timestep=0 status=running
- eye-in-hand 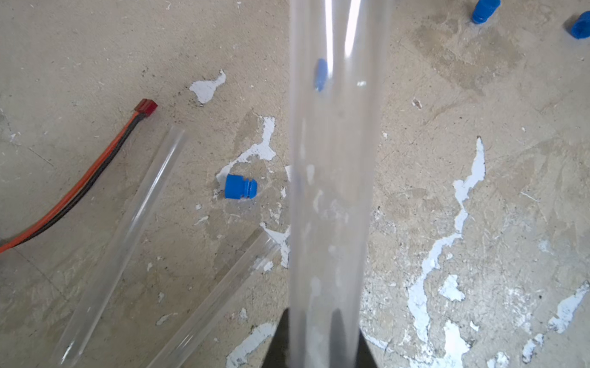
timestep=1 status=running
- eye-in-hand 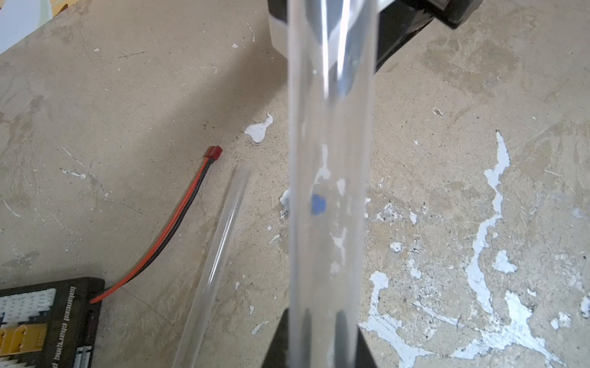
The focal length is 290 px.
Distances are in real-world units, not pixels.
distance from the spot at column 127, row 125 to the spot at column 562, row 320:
39.0 cm
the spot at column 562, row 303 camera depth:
19.0 cm
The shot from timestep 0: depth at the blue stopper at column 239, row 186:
19.7 cm
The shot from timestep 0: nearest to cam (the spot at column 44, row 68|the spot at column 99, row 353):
the spot at column 99, row 353
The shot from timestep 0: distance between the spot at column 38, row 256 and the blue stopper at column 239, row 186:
13.8 cm
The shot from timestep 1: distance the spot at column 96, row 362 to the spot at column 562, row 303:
32.8 cm
